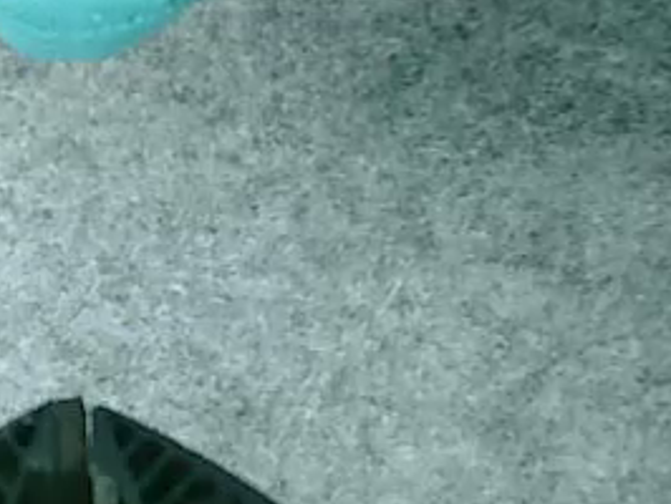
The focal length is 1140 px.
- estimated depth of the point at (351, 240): 20.0 cm.
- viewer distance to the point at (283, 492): 21.3 cm.
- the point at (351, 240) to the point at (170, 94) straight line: 4.0 cm.
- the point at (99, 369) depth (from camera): 20.4 cm.
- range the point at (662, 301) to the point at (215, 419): 8.0 cm.
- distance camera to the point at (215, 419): 20.8 cm.
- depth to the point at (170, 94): 19.0 cm.
